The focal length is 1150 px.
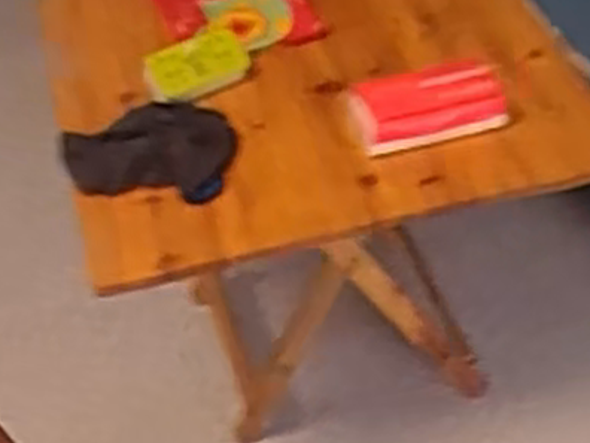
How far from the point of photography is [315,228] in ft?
4.416

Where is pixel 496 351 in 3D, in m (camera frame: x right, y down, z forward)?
(0.351, 0.225, 1.976)

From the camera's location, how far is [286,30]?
5.162ft

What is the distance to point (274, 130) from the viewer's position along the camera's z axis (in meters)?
1.436

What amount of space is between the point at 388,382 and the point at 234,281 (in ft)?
1.083

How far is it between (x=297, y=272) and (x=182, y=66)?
0.504 m

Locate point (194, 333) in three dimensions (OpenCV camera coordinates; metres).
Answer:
(-0.169, 0.188, 1.928)

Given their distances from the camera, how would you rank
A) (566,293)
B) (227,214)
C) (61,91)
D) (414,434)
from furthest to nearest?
(566,293), (414,434), (61,91), (227,214)

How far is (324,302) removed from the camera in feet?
5.295

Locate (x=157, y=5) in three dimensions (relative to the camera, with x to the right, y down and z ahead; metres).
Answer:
(-0.184, -0.287, 1.572)

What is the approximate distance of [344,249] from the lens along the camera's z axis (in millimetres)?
1552

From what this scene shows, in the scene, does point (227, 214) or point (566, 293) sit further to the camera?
point (566, 293)

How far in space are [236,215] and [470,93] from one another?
1.031 feet

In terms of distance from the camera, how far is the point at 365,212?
1.324 m

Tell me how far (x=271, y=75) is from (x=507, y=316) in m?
0.698

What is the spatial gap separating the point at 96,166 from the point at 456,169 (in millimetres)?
444

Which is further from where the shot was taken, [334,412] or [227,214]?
[334,412]

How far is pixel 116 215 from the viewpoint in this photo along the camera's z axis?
1364 mm

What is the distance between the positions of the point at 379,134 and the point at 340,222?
0.124 metres

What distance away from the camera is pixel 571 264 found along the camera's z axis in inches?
74.62

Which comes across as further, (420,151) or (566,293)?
(566,293)

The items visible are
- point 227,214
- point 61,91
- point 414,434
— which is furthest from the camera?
point 414,434

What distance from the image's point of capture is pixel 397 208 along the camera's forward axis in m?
1.321
